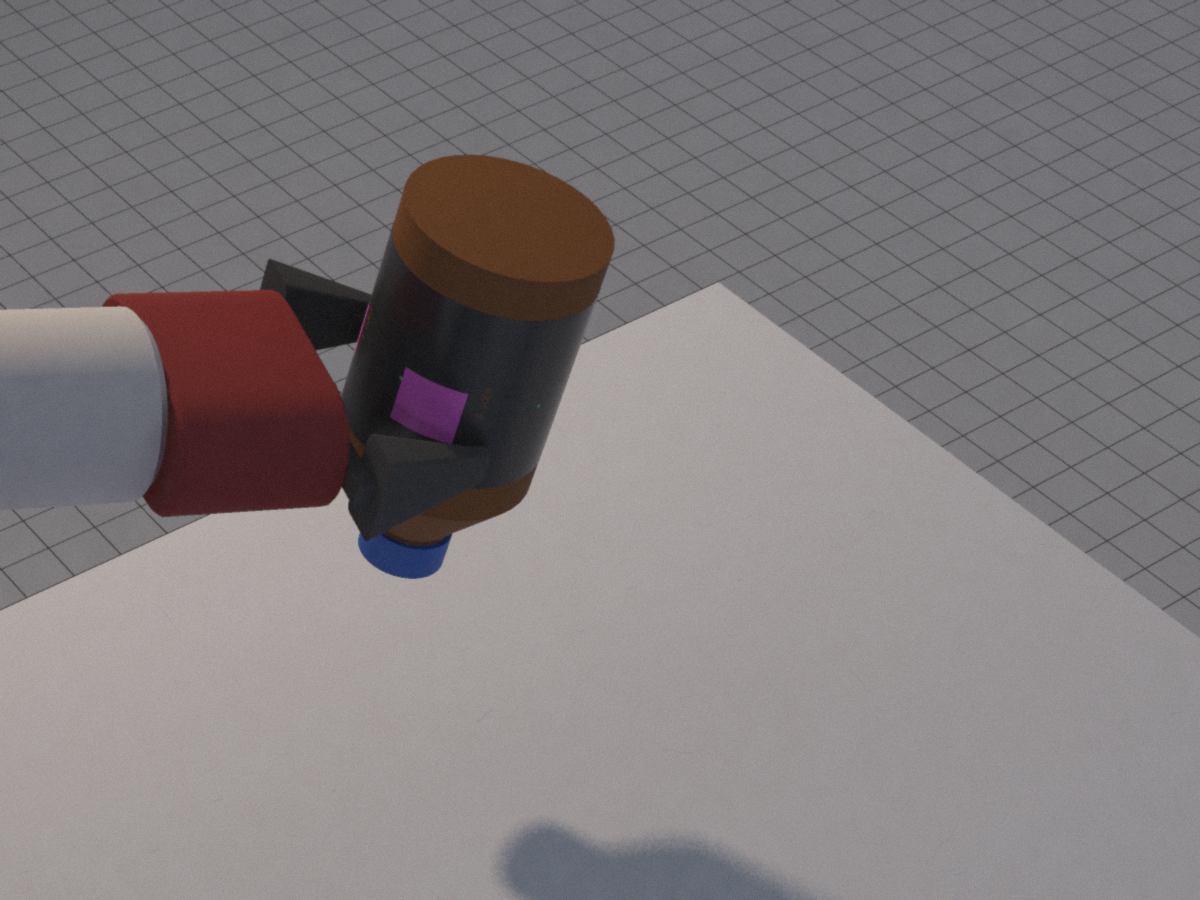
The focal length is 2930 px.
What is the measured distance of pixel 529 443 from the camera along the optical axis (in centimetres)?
94.0

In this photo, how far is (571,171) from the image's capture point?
3018 millimetres

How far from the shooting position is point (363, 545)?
38.80 inches

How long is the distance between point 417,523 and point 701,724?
15.6 centimetres

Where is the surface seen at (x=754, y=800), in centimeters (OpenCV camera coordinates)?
(5.4, 12.2, 102.2)

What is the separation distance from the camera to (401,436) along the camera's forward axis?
36.57 inches

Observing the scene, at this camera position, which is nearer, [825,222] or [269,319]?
[269,319]

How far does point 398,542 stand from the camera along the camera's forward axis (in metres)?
0.98

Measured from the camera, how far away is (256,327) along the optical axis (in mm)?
914

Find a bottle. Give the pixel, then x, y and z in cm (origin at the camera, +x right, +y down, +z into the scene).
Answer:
(474,333), at (-3.9, -3.6, 90.1)

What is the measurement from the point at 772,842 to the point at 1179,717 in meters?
0.16

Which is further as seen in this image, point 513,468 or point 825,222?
point 825,222

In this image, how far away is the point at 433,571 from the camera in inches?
38.92

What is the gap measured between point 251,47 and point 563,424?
210.4cm

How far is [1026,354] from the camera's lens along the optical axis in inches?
109.08

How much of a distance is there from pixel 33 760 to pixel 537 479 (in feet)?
0.77

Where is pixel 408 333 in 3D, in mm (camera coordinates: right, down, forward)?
(-60, -36, 911)
